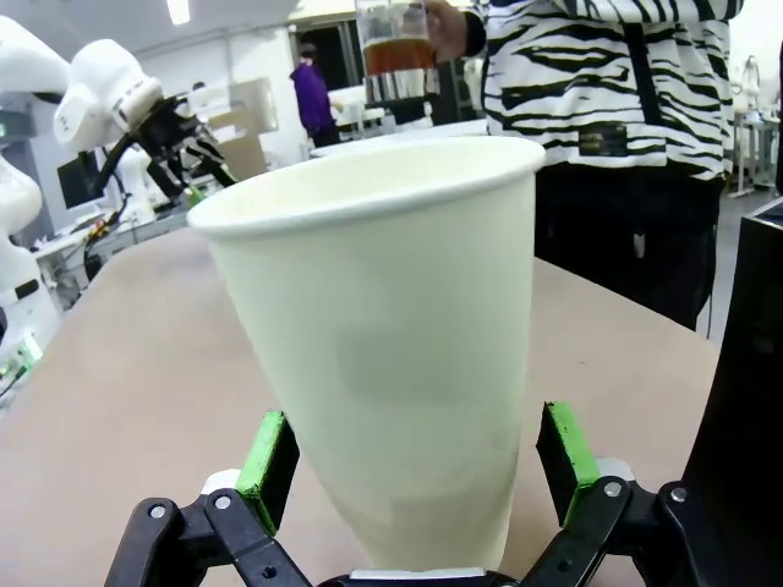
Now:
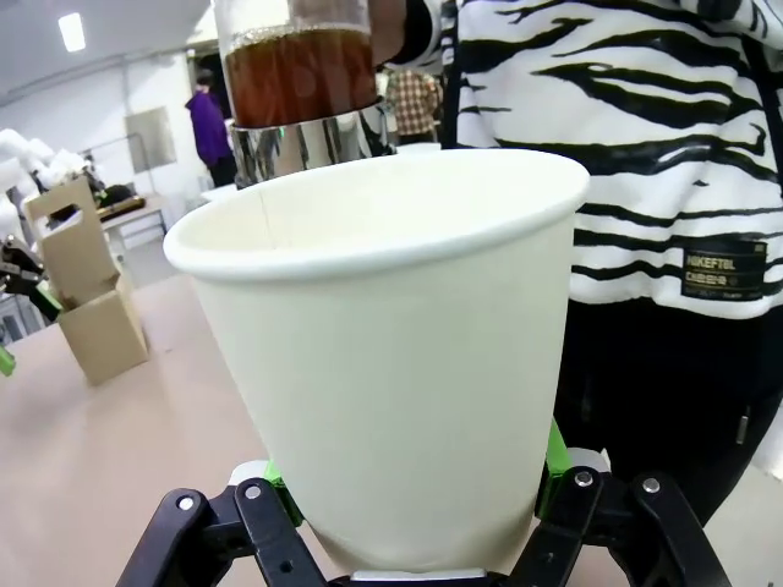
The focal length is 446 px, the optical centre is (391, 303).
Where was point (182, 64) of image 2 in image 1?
[284, 38]
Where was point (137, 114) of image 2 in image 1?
[240, 83]
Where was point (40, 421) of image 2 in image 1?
[204, 258]
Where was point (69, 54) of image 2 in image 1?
[174, 26]
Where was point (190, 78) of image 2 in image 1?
[291, 52]
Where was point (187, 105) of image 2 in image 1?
[291, 76]
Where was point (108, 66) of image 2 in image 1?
[211, 38]
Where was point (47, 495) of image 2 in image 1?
[216, 280]
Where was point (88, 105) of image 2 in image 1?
[193, 74]
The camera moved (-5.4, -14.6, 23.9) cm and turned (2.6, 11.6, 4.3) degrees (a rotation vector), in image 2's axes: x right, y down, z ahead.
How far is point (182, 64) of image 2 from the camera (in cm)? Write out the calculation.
Same point in image 1: (284, 38)
Lens distortion: too large to triangulate
Estimated depth ≈ 500.8 cm
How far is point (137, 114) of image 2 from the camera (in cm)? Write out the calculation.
Same point in image 1: (240, 83)
Lens distortion: too large to triangulate
Estimated depth ≈ 487.6 cm
